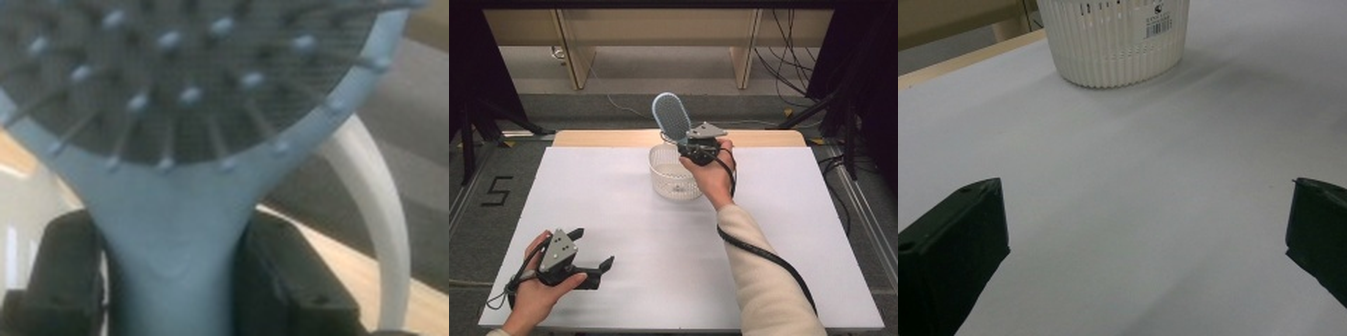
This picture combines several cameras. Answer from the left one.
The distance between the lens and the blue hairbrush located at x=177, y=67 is 8.2 centimeters.
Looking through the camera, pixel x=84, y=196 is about 8.7 centimeters away.
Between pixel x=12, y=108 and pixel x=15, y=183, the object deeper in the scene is pixel x=15, y=183.
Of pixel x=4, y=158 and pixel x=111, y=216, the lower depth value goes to pixel x=111, y=216.
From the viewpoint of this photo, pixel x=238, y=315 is 9.3 centimeters away.
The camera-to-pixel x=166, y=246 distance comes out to 8.8 centimeters.
